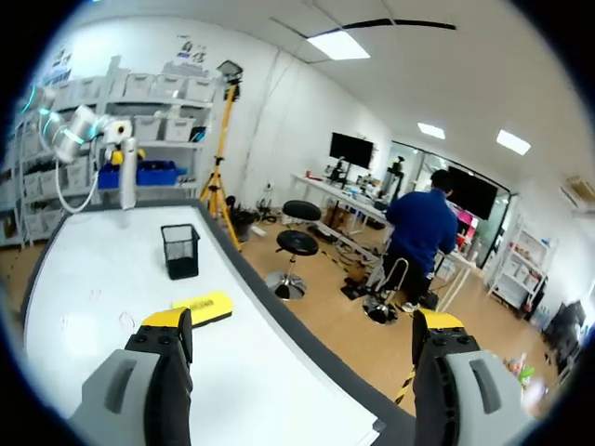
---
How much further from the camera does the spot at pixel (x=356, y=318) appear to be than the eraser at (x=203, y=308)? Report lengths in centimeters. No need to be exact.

117 cm

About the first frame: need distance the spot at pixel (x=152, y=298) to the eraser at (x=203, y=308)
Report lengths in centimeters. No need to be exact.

12 cm

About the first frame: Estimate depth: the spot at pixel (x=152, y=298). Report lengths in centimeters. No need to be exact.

28 cm

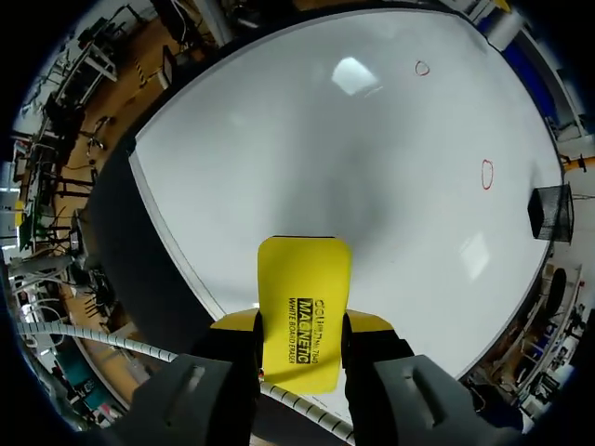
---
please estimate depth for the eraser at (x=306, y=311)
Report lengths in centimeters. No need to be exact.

9 cm

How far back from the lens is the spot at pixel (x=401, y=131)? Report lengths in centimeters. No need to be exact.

16 cm

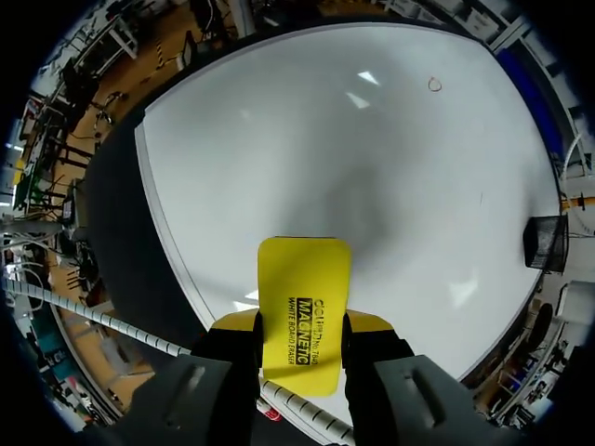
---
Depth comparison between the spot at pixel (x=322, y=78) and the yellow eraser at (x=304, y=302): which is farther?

the spot at pixel (x=322, y=78)

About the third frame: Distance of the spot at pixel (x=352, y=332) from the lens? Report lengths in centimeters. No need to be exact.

8 cm

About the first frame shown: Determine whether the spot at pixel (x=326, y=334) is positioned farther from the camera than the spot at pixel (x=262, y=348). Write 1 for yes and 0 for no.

1

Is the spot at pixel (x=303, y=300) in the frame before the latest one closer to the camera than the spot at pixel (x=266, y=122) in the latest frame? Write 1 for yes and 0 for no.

1

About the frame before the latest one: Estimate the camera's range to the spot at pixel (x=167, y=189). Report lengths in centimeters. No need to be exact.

17 cm

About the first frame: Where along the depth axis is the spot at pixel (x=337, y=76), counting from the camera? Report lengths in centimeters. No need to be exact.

267 cm

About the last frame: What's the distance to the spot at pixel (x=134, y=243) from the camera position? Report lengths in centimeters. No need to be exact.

16 cm

